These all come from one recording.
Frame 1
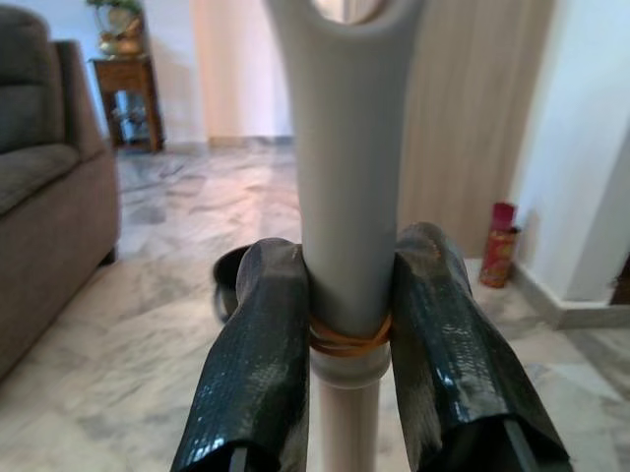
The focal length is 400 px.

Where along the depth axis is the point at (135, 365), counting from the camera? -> 1130 mm or so.
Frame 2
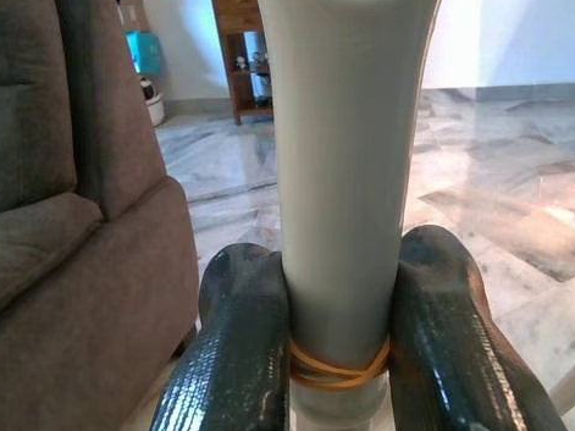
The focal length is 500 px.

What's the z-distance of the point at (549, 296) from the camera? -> 1195 mm from the camera.
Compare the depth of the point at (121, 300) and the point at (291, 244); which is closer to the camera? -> The point at (291, 244).
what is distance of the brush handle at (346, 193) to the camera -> It's about 71 mm away.
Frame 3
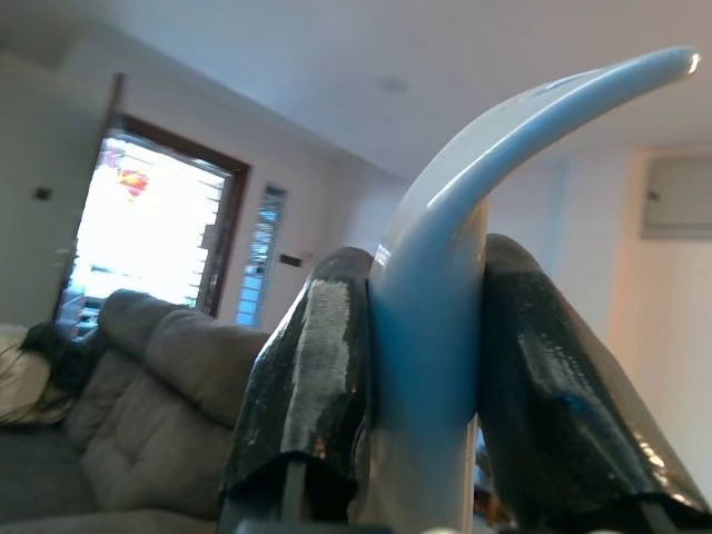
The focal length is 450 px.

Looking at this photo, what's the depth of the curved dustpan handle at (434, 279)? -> Its depth is about 69 mm.
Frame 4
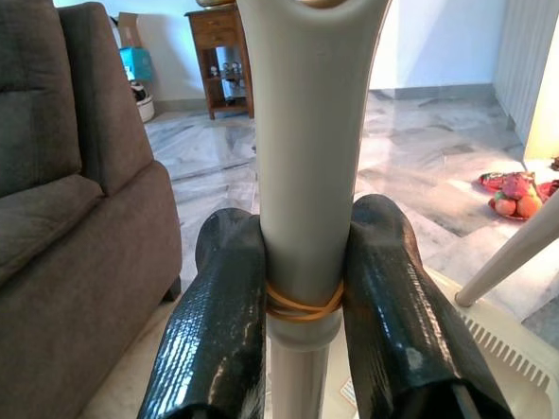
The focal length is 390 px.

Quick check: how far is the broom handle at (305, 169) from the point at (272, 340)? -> Looks like 56 mm.
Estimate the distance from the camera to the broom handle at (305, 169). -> Somewhere near 72 mm.
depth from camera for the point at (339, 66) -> It's roughly 63 mm from the lens.
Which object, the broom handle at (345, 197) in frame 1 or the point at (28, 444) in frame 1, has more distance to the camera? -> Looks like the point at (28, 444) in frame 1.
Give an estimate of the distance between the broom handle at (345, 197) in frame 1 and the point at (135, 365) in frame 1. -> Roughly 1242 mm in a straight line.
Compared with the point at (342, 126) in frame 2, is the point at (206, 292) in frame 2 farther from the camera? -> Yes
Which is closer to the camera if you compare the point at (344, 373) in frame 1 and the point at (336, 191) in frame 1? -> It looks like the point at (336, 191) in frame 1 is nearer.
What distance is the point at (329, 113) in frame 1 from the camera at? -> I'd say 65 mm.
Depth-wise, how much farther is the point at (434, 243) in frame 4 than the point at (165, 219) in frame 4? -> Depth difference is 258 mm.
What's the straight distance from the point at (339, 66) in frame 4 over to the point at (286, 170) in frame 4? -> Estimated: 21 mm.
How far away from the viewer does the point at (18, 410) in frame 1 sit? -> Depth: 1000 mm.
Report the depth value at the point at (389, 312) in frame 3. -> It's about 73 mm away.
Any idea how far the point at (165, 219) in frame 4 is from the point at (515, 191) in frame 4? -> Around 1127 mm.
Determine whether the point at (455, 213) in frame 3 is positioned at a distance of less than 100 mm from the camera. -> Yes
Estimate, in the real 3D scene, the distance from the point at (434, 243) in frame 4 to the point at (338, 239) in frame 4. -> It comes to 1286 mm.
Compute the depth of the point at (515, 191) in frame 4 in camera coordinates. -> About 1285 mm.
